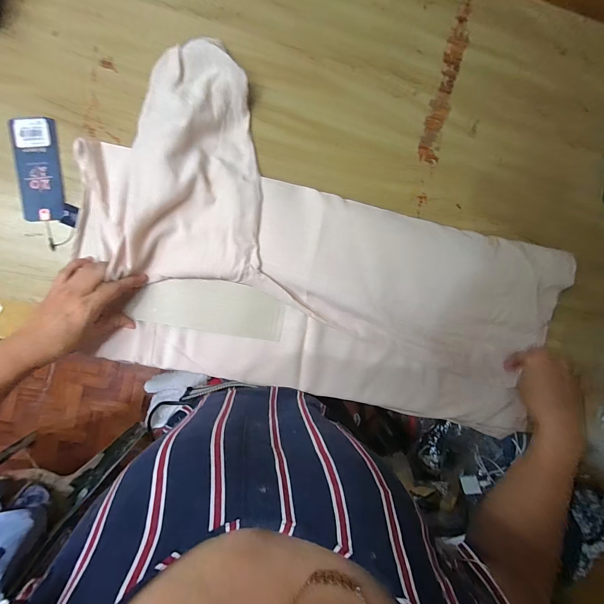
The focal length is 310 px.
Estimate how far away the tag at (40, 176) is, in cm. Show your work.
Edges: (31, 117), (44, 221)
Physical size ≈ 12.3 cm
Size in the image = sqrt((44 - 31)^2 + (221 - 117)^2) = 105 px
Distance from the camera = focal length * physical size / size in the image = 310 * 12.3 / 105 = 36.3 cm
